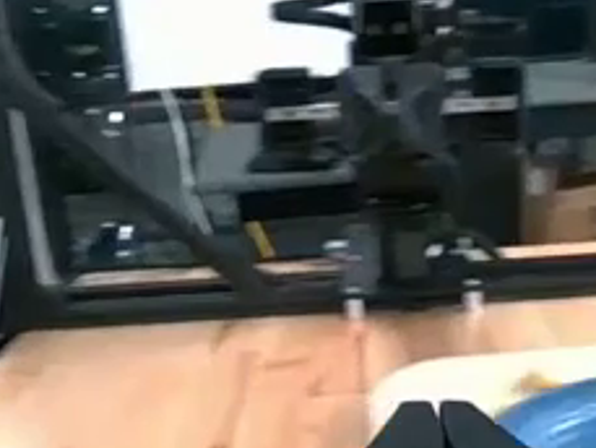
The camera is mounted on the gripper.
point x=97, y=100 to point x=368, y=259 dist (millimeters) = 3325
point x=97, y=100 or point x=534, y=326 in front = point x=534, y=326
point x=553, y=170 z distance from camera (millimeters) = 3421
